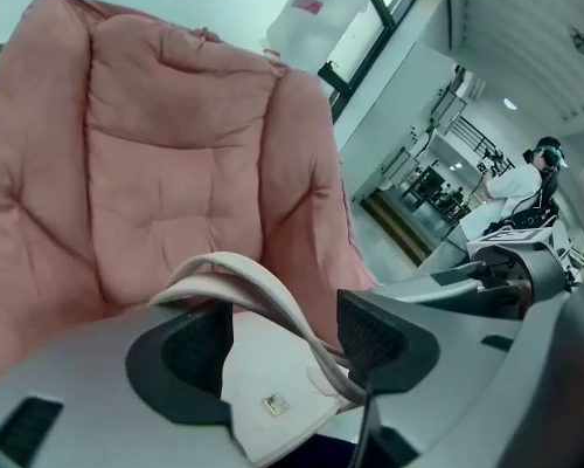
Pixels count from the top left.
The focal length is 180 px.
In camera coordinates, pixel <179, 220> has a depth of 32.1 centimeters.
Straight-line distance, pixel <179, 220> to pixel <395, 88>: 199.3 centimeters.
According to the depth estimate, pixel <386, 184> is 243.9 centimeters from the camera.
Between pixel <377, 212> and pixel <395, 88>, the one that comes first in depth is pixel <395, 88>.
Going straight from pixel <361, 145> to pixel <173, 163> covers 178.9 centimeters.
